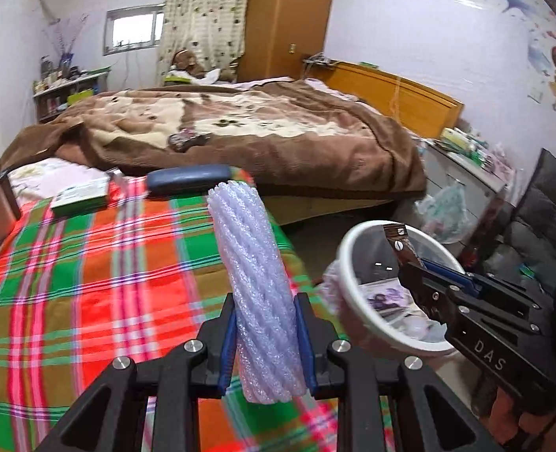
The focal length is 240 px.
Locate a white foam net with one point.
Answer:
[255, 277]

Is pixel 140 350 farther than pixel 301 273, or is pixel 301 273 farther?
pixel 301 273

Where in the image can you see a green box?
(80, 198)

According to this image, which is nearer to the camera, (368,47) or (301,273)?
(301,273)

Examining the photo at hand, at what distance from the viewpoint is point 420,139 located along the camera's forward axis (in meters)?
0.989

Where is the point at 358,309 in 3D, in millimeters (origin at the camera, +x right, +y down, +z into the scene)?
(91, 92, 250)

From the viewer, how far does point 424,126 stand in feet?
3.724

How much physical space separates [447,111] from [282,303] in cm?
146.7

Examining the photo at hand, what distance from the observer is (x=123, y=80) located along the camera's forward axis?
1.784 m

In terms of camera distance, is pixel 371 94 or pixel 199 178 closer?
pixel 199 178

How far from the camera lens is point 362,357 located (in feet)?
0.226

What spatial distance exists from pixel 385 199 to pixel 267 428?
959 millimetres

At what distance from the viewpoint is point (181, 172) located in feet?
1.202

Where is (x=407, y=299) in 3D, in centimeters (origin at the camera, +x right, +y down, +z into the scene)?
(21.5, 11.7, 34.6)

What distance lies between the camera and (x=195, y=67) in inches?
77.46

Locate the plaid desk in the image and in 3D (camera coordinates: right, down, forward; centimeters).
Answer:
[74,277], at (-23.9, 5.7, 20.6)

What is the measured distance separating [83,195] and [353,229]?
0.426 metres

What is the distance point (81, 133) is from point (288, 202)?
736 millimetres

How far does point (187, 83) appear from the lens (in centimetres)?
188.8

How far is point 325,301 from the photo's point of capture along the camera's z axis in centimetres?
34.1
